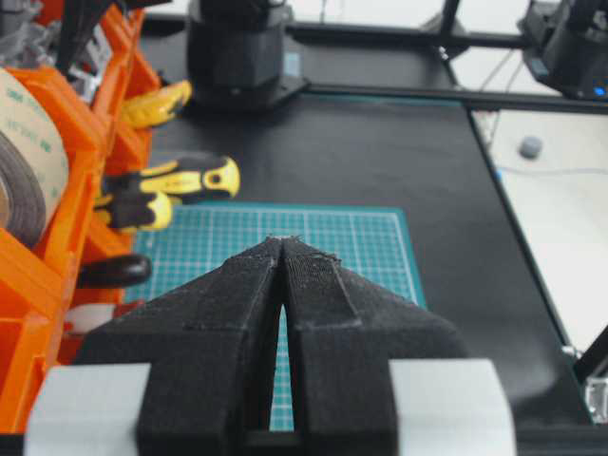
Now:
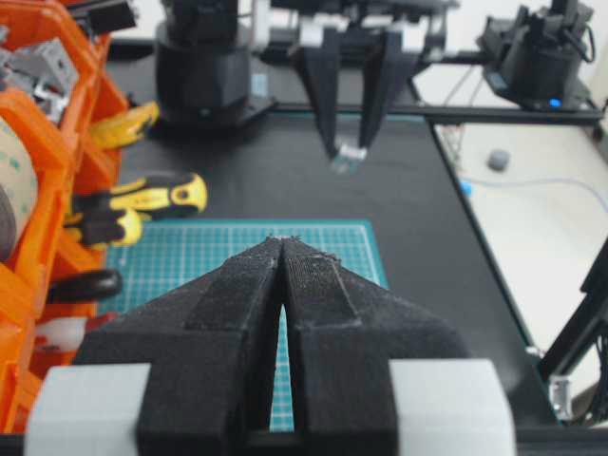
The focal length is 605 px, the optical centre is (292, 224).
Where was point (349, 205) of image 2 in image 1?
[381, 192]
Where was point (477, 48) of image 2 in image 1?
[518, 32]
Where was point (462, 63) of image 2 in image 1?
[501, 46]
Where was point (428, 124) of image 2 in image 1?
[465, 110]
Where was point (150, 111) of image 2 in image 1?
[182, 90]
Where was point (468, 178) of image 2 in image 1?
[499, 165]
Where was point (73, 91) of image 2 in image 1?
[107, 70]
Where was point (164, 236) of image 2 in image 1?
[192, 218]
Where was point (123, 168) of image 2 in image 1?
[153, 149]
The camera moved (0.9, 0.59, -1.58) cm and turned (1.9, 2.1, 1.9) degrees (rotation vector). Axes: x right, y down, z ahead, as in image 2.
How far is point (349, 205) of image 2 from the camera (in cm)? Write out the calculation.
In image 1: (381, 192)
Lens distortion: small
Corrected for the turn = (381, 192) rotated by (-1.9, -2.1, -1.9) degrees = (358, 210)
Disparity in x = 358 - 349 = 9 px, too small to triangulate
Depth by eye ≈ 71.9 cm
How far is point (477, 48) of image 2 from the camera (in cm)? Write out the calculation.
In image 1: (518, 32)
Lens distortion: small
Corrected for the turn = (518, 32) rotated by (-1.9, -2.1, -1.9) degrees = (485, 49)
Disparity in x = 485 - 477 = 8 px, too small to triangulate
Depth by eye ≈ 111.3 cm
